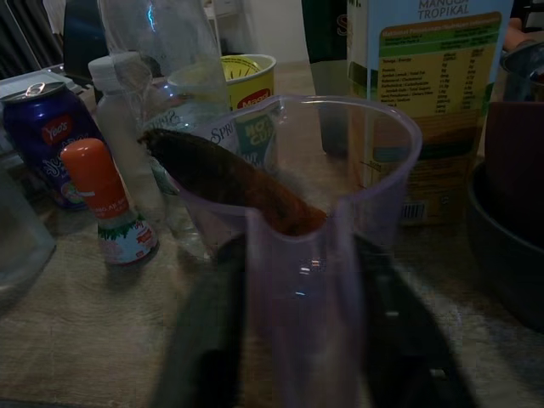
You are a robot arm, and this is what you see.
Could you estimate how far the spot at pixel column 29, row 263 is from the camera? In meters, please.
0.264m

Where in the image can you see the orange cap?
column 106, row 200

